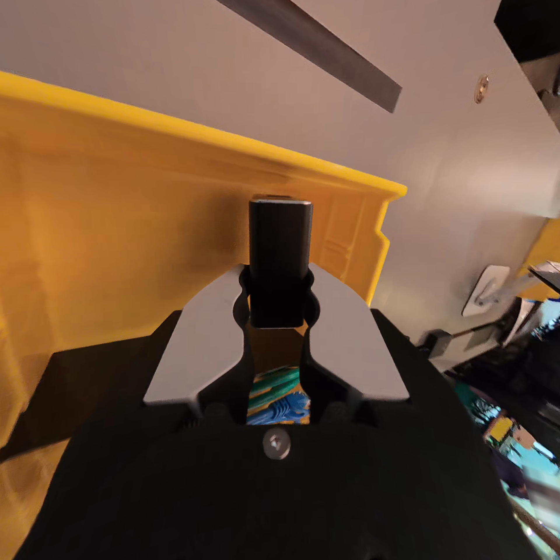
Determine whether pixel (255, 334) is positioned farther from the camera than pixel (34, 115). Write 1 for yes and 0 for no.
1

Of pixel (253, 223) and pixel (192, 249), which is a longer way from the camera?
pixel (192, 249)

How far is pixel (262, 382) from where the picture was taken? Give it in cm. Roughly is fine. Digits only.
15

